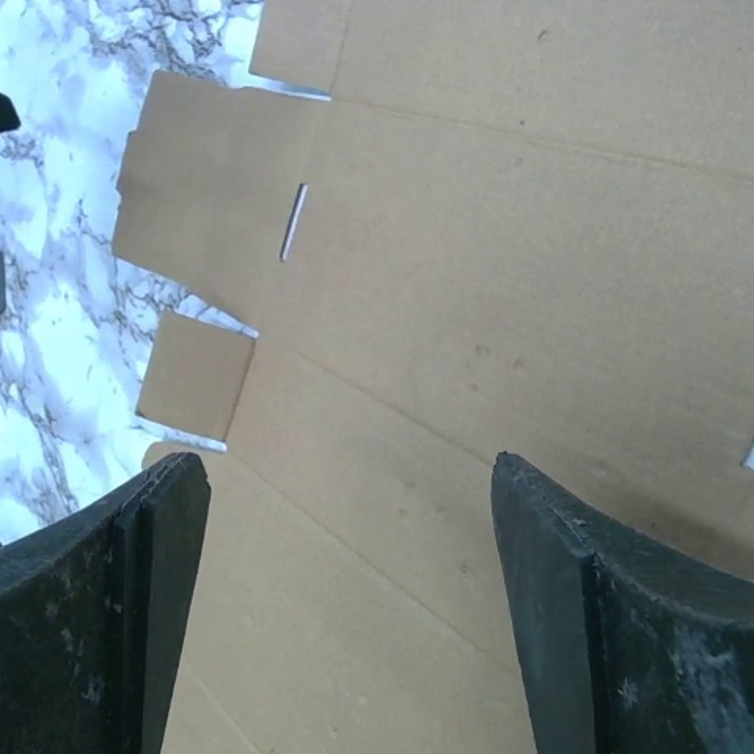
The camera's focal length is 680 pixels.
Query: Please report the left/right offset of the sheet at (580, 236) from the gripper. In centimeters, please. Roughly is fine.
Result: Right: 6 cm.
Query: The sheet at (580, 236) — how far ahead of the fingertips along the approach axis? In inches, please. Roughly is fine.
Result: 3 in.
